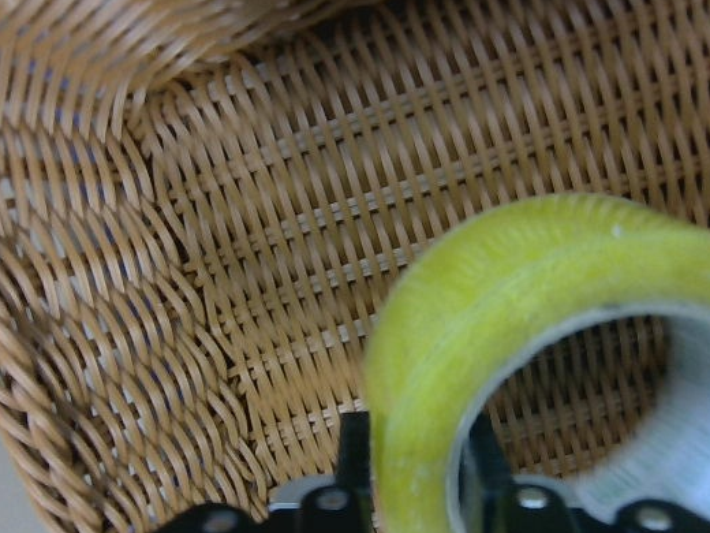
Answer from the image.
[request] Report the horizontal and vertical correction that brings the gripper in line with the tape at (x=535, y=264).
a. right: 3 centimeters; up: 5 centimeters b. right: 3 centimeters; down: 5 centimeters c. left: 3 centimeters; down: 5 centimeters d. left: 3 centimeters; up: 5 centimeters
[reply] a. right: 3 centimeters; up: 5 centimeters
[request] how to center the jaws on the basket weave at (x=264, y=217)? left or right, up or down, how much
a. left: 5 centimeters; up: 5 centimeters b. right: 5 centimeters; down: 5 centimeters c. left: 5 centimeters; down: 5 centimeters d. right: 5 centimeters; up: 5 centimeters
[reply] a. left: 5 centimeters; up: 5 centimeters
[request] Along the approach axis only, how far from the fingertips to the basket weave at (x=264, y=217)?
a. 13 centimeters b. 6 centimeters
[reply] b. 6 centimeters
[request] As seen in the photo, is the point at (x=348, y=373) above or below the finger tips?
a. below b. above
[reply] b. above
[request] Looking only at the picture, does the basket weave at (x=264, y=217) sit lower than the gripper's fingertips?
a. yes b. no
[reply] b. no
